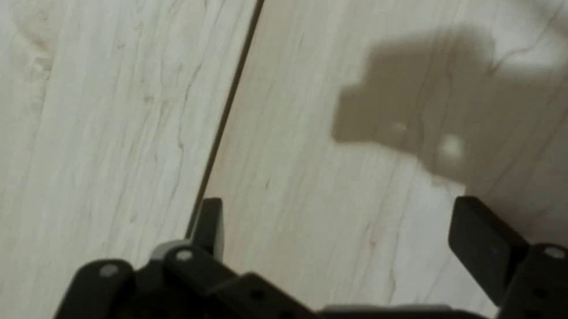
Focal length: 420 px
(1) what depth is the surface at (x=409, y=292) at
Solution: In camera coordinates, the surface at (x=409, y=292) has a depth of 10.4 inches.
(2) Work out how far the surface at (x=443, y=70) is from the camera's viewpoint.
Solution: The range from the camera to the surface at (x=443, y=70) is 9.9 inches.
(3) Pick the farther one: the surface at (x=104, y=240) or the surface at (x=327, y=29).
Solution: Between the surface at (x=327, y=29) and the surface at (x=104, y=240), the one that lies farther from the camera is the surface at (x=104, y=240).
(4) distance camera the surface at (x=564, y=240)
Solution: The depth at the surface at (x=564, y=240) is 9.4 inches.
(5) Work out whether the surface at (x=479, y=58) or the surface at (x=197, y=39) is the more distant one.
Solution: Of the surface at (x=479, y=58) and the surface at (x=197, y=39), the more distant from the viewpoint is the surface at (x=197, y=39).
